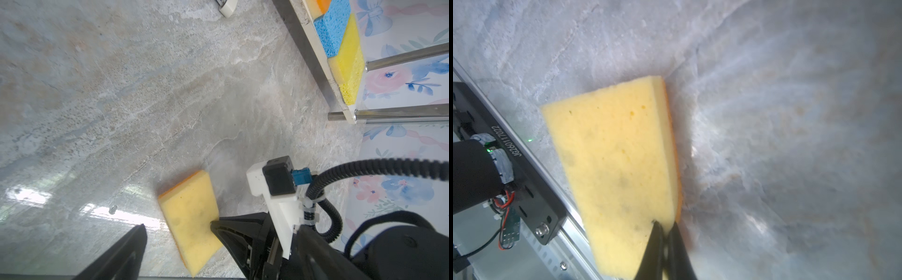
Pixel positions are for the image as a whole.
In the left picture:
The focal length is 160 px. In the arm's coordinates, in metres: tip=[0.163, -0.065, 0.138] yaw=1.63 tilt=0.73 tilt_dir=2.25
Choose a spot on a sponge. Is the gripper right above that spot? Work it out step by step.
Sponge: at (187, 215)
Spot straight below the gripper: (158, 180)
Gap right in the image ≈ 0.030 m
Gap up in the image ≈ -0.043 m
Image right, in the arm's axes = (cos(yaw), sin(yaw)) = (cos(1.63), sin(1.63)) = (-0.059, 0.998)
Image up, in the arm's axes = (-sin(yaw), cos(yaw)) = (-0.998, -0.059)
Move = gap right × image right + gap up × image up = 0.030 × (-0.059, 0.998) + (-0.043) × (-0.998, -0.059) = (0.041, 0.032) m
New position = tip + move = (0.163, -0.065) + (0.041, 0.032) = (0.204, -0.033) m
Length of the move = √(0.041² + 0.032²) = 0.052 m
Lined up (within 0.02 m)? 0.052 ≥ 0.02, so no
